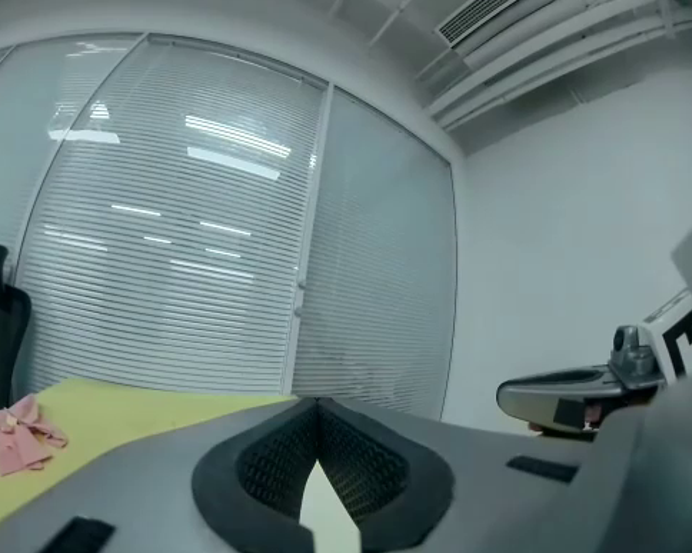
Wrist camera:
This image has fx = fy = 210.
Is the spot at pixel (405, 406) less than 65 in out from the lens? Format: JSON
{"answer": true}
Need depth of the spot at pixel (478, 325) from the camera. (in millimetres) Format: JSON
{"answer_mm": 1301}
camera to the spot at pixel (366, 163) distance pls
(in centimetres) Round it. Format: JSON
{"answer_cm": 110}
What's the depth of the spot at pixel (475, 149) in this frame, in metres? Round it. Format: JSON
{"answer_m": 1.69}
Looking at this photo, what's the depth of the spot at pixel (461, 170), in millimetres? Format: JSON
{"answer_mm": 1677}
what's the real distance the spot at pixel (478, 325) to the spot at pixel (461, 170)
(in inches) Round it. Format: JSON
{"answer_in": 50}
